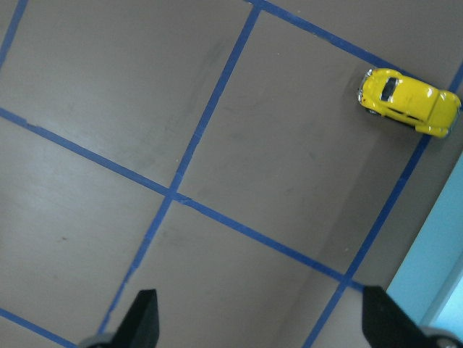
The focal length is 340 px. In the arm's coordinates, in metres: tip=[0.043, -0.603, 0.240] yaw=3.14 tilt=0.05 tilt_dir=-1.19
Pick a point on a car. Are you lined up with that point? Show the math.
Car: pixel (388, 93)
Where the gripper would land: (247, 208)
Offset right in the image ≈ 0.151 m
Offset up in the image ≈ 0.125 m
Image right, in the arm's axes = (cos(yaw), sin(yaw)) = (cos(3.14), sin(3.14)) = (-1.000, 0.002)
Image up, in the arm's axes = (-sin(yaw), cos(yaw)) = (-0.002, -1.000)
Move = offset right · image right + offset up · image up = 0.151 · (-1.000, 0.002) + 0.125 · (-0.002, -1.000) = (-0.151, -0.125) m
New position = tip + move = (0.043, -0.603) + (-0.151, -0.125) = (-0.108, -0.728) m
Distance to move = √((-0.151)² + (-0.125)²) = 0.196 m
Lined up (within 0.02 m)? 0.196 ≥ 0.02, so no
